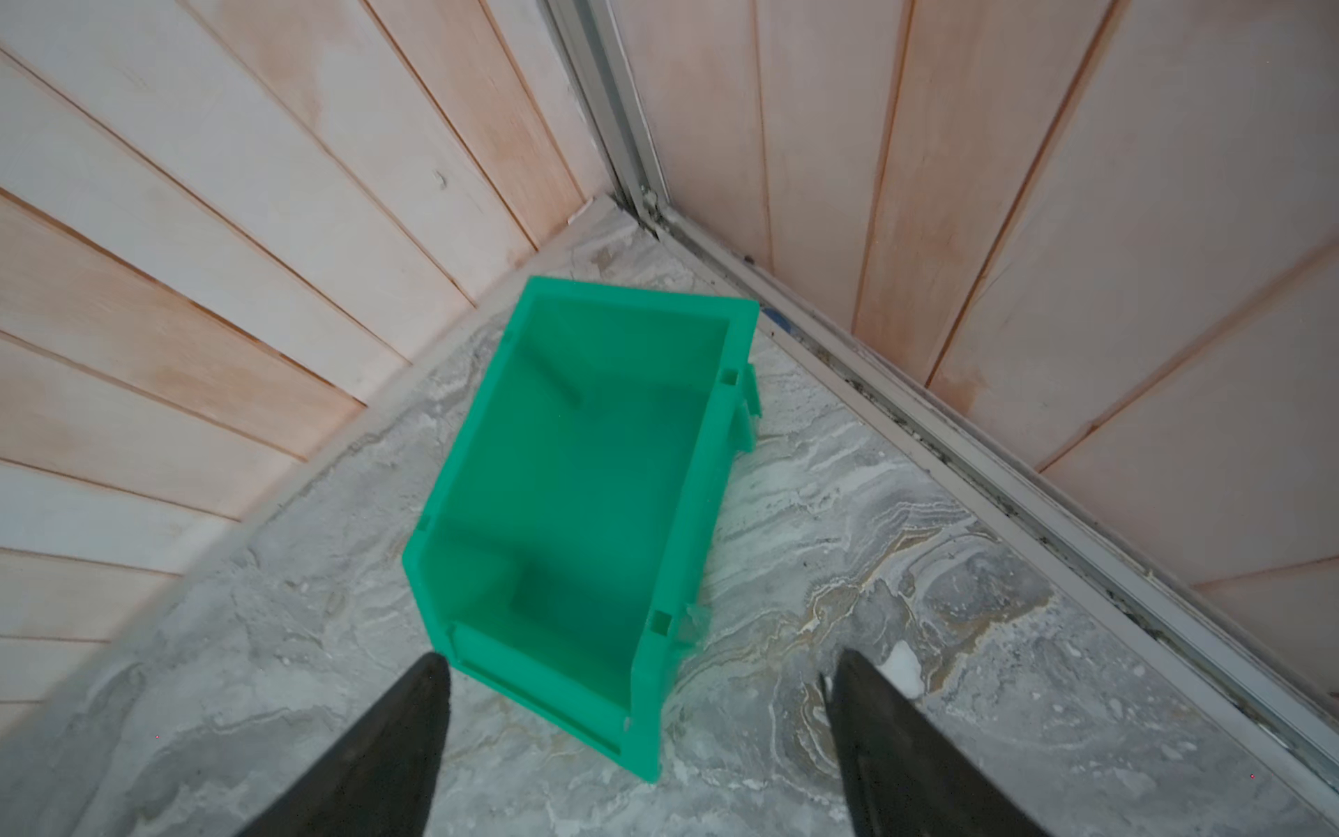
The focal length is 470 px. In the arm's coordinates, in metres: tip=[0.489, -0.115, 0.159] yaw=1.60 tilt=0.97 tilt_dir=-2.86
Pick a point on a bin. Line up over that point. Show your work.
Bin: pixel (471, 448)
Going straight down, the gripper lands at: (744, 663)
Error right in the picture ≈ -0.105 m
Error up in the picture ≈ 0.085 m
Picture right, in the arm's axes = (cos(yaw), sin(yaw)) = (cos(1.60), sin(1.60)) = (-0.029, 1.000)
Picture up, in the arm's axes = (-sin(yaw), cos(yaw)) = (-1.000, -0.029)
Move = error right × picture right + error up × picture up = -0.105 × (-0.029, 1.000) + 0.085 × (-1.000, -0.029) = (-0.082, -0.107) m
Target = tip + move = (0.489, -0.115) + (-0.082, -0.107) = (0.407, -0.222) m
Distance to move = √((-0.082)² + (-0.107)²) = 0.135 m
Already lined up (within 0.02 m)? 0.135 ≥ 0.02, so no
